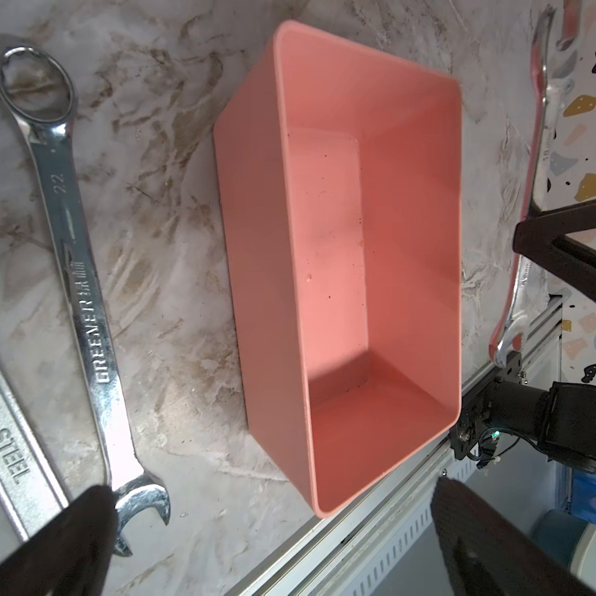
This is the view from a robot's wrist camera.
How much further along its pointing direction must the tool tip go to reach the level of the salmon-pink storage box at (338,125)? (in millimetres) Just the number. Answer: 218
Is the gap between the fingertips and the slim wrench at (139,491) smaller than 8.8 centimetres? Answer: No
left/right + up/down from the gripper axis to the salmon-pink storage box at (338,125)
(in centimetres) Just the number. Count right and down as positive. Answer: 5, -9
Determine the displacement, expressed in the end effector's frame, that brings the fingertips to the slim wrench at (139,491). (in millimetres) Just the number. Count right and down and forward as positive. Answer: -83, 99, 74
